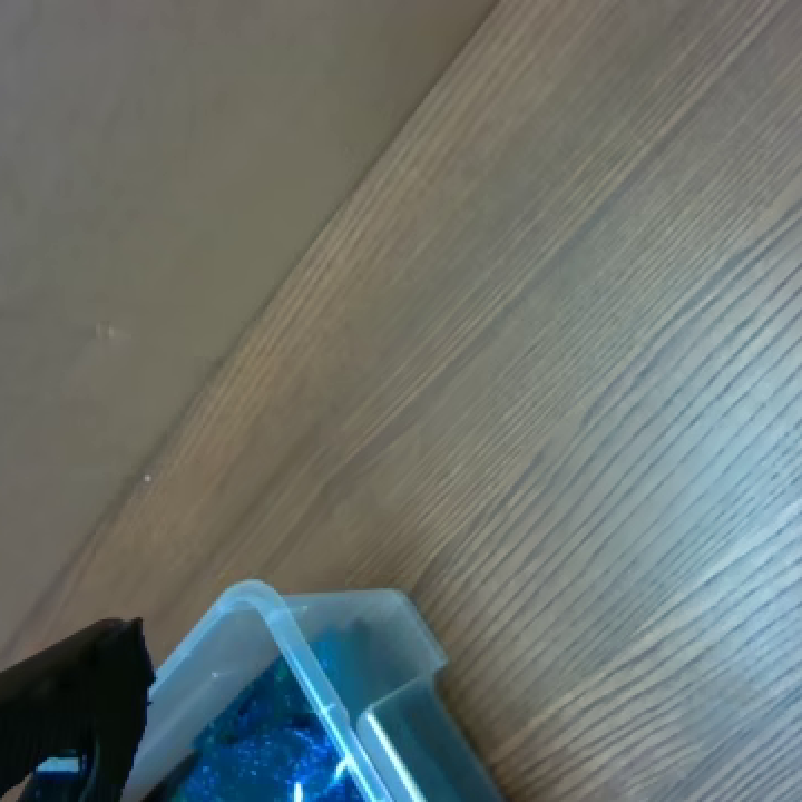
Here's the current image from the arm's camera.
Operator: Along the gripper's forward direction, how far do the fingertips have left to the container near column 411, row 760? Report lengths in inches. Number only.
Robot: 7.9
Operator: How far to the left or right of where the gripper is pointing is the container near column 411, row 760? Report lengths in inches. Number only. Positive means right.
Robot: -1.6
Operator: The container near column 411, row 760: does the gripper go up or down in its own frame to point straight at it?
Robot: down
